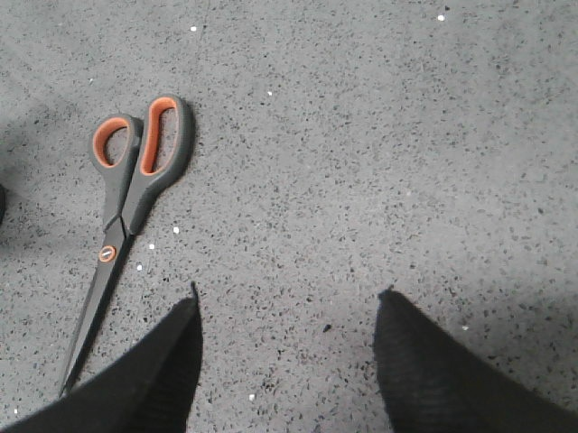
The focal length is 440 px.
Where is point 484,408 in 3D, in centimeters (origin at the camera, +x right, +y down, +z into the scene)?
(2.8, 3.0, 6.5)

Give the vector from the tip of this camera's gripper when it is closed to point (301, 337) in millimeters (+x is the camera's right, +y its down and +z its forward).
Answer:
(4, 35, 109)

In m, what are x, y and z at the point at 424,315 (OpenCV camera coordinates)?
(0.030, 0.024, 0.100)

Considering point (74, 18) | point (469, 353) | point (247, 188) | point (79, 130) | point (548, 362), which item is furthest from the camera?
point (74, 18)

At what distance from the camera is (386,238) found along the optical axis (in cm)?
23.6

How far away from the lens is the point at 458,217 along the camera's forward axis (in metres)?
0.23

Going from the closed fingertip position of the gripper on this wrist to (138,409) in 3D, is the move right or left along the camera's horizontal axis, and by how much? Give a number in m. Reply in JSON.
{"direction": "left", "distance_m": 0.024}

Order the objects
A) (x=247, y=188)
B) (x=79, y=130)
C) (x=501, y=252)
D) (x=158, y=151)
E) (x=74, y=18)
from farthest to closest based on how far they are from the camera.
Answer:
(x=74, y=18) > (x=79, y=130) > (x=158, y=151) > (x=247, y=188) > (x=501, y=252)

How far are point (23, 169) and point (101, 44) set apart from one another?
12.6 centimetres

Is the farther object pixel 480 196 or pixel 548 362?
pixel 480 196

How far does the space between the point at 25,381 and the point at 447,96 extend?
29.9cm

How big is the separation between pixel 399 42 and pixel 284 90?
8.2 centimetres

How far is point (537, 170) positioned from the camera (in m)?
0.23

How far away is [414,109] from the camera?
26.7cm

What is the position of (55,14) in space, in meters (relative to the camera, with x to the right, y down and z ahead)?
(-0.227, -0.185, 0.428)

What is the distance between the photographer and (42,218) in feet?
1.03

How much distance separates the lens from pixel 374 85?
0.28 meters

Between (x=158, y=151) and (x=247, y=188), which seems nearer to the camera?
(x=247, y=188)

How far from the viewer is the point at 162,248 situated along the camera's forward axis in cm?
27.4

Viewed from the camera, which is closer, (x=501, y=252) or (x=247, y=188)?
(x=501, y=252)

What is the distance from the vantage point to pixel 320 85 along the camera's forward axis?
0.30 metres

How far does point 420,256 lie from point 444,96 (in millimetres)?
102

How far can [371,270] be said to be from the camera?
0.23 meters

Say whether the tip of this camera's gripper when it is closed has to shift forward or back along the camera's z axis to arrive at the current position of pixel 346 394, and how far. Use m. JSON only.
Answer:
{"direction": "forward", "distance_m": 0.092}

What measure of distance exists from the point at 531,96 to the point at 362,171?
10.2 centimetres

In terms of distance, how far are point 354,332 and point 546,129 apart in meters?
0.15

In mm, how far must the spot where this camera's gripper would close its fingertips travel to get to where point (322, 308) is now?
115
